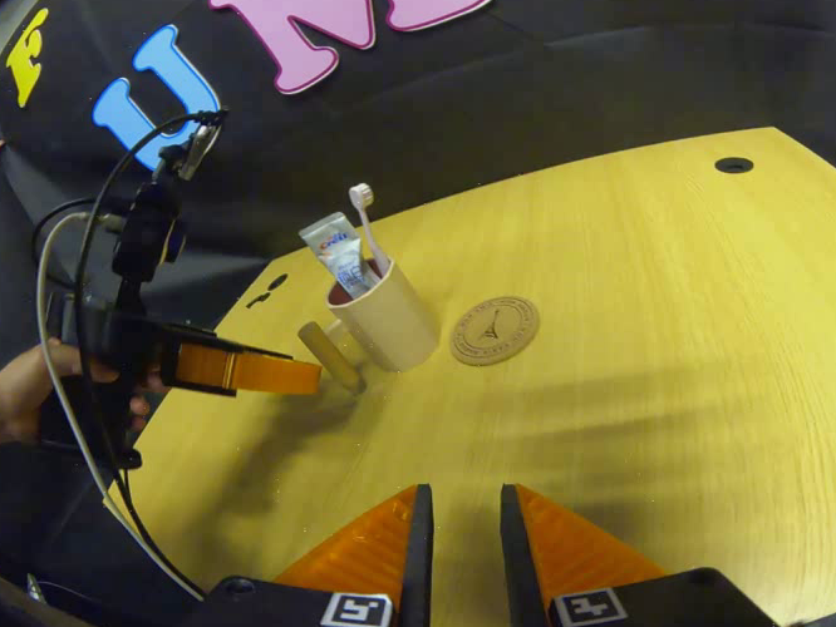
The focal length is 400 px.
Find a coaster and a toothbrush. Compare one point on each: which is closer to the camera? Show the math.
Coaster: pixel (496, 329), depth ≈ 37.9 cm
Toothbrush: pixel (362, 193), depth ≈ 32.3 cm
Depths: 32.3 < 37.9
Closer: toothbrush
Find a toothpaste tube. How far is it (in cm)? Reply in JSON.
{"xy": [328, 235], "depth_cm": 35.7}
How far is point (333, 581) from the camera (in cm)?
8.2
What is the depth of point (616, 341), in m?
0.298
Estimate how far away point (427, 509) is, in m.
0.128
